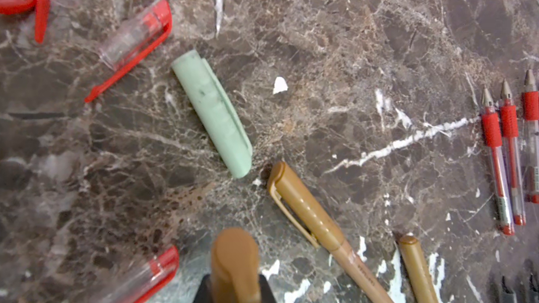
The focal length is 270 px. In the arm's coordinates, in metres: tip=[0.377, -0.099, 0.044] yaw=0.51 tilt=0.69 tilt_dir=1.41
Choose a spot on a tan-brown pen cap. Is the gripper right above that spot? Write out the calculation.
Tan-brown pen cap: at (235, 290)
Where the gripper would land: (200, 254)
Offset right in the image ≈ -0.013 m (as if seen from straight overhead; perspective puts the point's pixel right of the landing spot)
Offset up in the image ≈ 0.012 m (as if seen from straight overhead; perspective puts the point's pixel below the landing spot)
Image right, in the arm's axes = (cos(yaw), sin(yaw)) = (cos(0.51), sin(0.51)) = (0.873, 0.488)
Image up, in the arm's axes = (-sin(yaw), cos(yaw)) = (-0.488, 0.873)
Move = offset right × image right + offset up × image up = -0.013 × (0.873, 0.488) + 0.012 × (-0.488, 0.873) = (-0.017, 0.004) m
New position = tip + move = (0.377, -0.099) + (-0.017, 0.004) = (0.360, -0.095) m
Distance to move = √((-0.017)² + 0.004²) = 0.017 m
Lined up (within 0.02 m)? 0.017 < 0.02, so yes
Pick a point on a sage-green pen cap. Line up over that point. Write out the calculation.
Sage-green pen cap: at (201, 85)
Where the gripper would land: (200, 254)
Offset right in the image ≈ -0.005 m
Offset up in the image ≈ 0.073 m
Image right, in the arm's axes = (cos(yaw), sin(yaw)) = (cos(0.51), sin(0.51)) = (0.873, 0.488)
Image up, in the arm's axes = (-sin(yaw), cos(yaw)) = (-0.488, 0.873)
Move = offset right × image right + offset up × image up = -0.005 × (0.873, 0.488) + 0.073 × (-0.488, 0.873) = (-0.040, 0.061) m
New position = tip + move = (0.377, -0.099) + (-0.040, 0.061) = (0.337, -0.038) m
Distance to move = √((-0.040)² + 0.061²) = 0.073 m
Lined up to begin with (within 0.02 m)? 0.073 ≥ 0.02, so no
